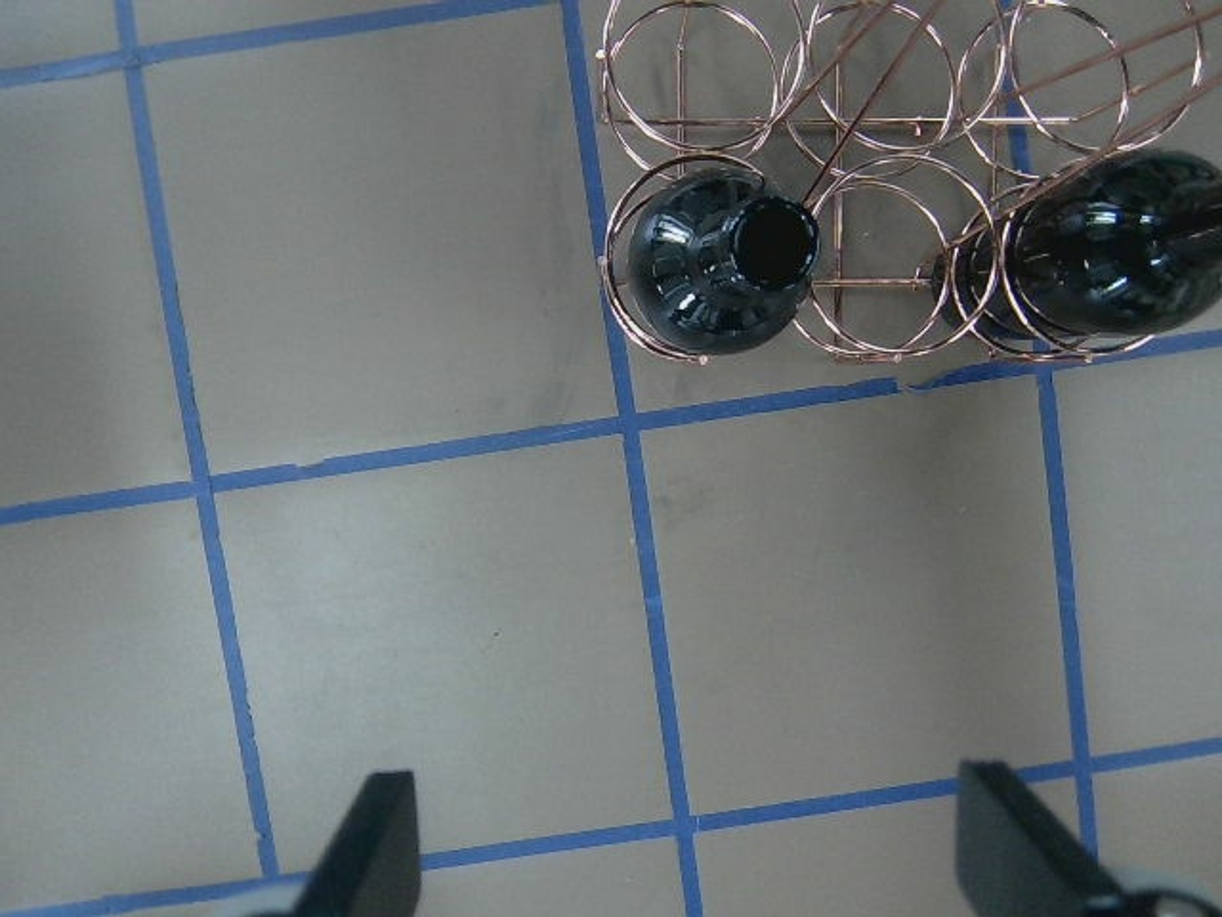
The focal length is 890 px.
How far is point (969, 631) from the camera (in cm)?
51.9
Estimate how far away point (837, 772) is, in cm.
52.5
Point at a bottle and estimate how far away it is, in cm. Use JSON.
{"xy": [707, 276], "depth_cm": 31.6}
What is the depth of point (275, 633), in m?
0.516
